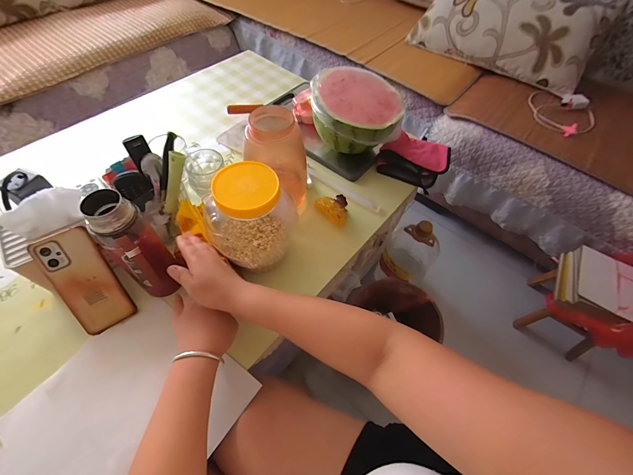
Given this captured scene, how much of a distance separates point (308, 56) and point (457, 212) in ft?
2.94

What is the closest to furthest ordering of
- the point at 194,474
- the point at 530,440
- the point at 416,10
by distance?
the point at 530,440, the point at 194,474, the point at 416,10

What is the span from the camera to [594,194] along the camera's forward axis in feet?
2.77

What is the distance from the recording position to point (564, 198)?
0.86m

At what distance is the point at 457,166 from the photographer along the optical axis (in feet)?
3.34

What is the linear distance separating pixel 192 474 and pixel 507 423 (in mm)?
297

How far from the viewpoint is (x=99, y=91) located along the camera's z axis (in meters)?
1.13

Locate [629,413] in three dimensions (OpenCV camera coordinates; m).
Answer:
(1.045, 0.587, 0.991)

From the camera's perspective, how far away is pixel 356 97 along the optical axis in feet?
2.05

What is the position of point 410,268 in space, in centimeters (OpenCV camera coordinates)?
(33.9, 11.3, 107.2)

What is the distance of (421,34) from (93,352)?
1.46 metres

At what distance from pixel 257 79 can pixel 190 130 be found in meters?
0.29

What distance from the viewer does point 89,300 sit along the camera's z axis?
0.47 meters

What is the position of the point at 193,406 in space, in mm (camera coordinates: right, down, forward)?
(-139, 191, 336)

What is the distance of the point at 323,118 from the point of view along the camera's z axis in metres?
0.61

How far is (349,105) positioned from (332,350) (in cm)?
48.1

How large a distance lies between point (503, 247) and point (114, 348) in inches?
49.47

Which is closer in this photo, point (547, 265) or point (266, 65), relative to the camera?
point (266, 65)

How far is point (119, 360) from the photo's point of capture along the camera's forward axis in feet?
1.52

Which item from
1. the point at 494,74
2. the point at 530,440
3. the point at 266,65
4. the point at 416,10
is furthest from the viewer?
the point at 416,10

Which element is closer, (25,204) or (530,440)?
(530,440)

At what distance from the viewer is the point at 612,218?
830mm

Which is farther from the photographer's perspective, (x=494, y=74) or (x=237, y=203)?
(x=494, y=74)
